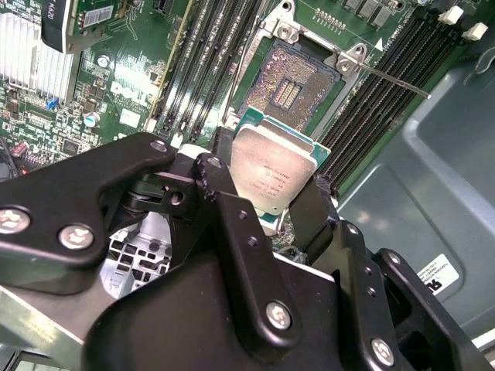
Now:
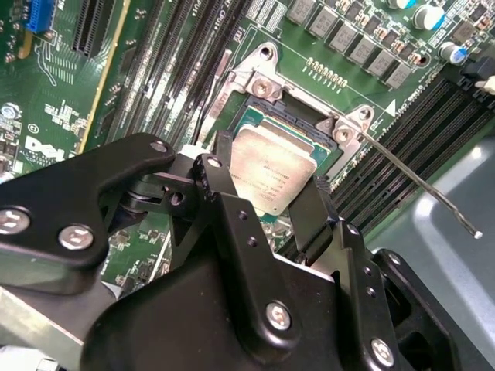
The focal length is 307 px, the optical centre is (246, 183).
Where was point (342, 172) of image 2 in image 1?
[345, 100]
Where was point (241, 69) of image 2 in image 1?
[269, 19]
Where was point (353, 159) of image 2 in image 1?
[353, 88]
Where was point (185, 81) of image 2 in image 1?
[229, 31]
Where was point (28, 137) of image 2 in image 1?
[113, 83]
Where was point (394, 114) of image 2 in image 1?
[381, 49]
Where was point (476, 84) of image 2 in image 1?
[438, 18]
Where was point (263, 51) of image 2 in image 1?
[284, 5]
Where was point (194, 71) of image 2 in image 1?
[235, 23]
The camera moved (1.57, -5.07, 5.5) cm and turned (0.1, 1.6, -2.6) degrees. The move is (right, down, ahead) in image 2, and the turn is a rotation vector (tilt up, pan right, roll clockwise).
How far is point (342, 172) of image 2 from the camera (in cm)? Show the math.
In image 1: (345, 100)
Lens distortion: small
Corrected for the turn = (345, 100) rotated by (-0.1, -1.6, 2.6) degrees = (339, 106)
Shift in y = 106 − 172 = -66 px
Pixels from centre = 106 − 183 = -77 px
Depth = (focal length × move down − pixels from centre × move ahead) ÷ shift = (307 × (-5.07) − (-77) × 5.5) ÷ (-66) = (-1556.49 − (-423.5)) ÷ (-66) = -1132.99 ÷ (-66) = 17.2 cm
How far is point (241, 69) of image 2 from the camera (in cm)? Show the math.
In image 1: (269, 19)
Lens distortion: small
Corrected for the turn = (269, 19) rotated by (-0.1, -1.6, 2.6) degrees = (268, 21)
Shift in y = 21 − 69 = -48 px
Pixels from centre = 21 − 183 = -162 px
Depth = (focal length × move down − pixels from centre × move ahead) ÷ shift = (307 × (-5.07) − (-162) × 5.5) ÷ (-48) = (-1556.49 − (-891)) ÷ (-48) = -665.49 ÷ (-48) = 13.9 cm
